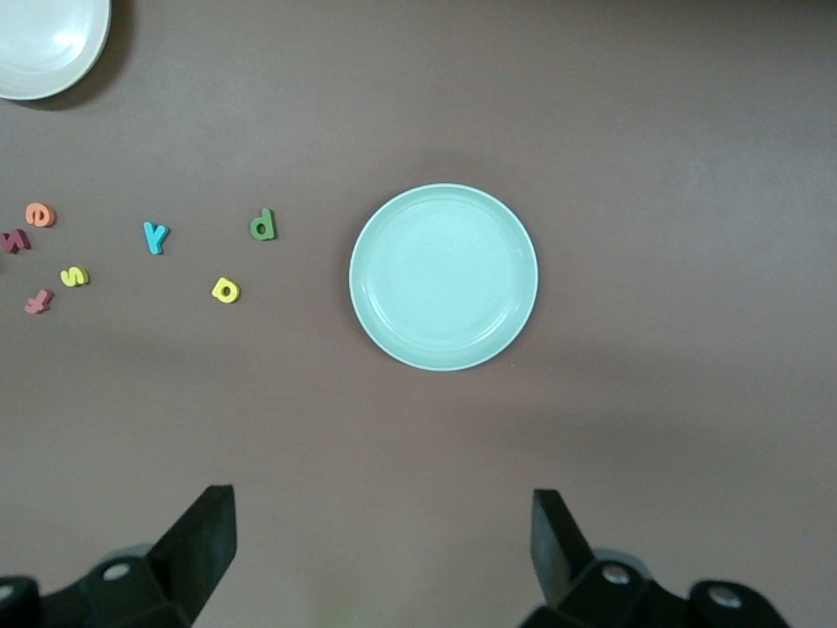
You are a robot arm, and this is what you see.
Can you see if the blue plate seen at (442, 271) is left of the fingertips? nope
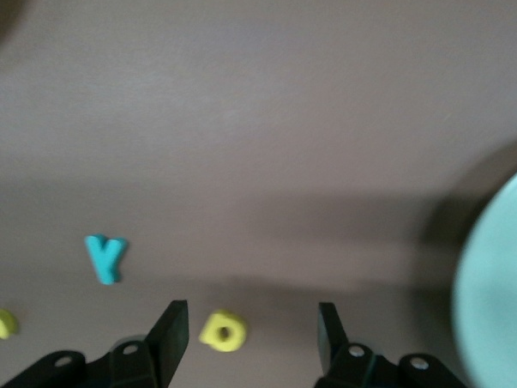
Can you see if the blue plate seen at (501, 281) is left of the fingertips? nope
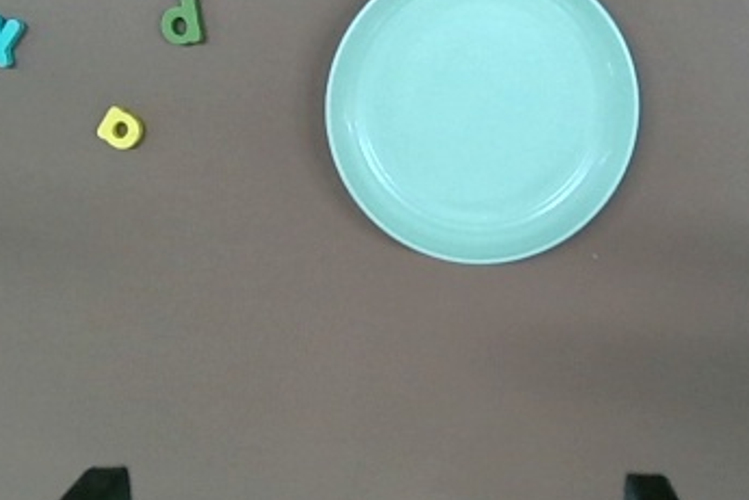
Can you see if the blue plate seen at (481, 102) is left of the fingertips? nope
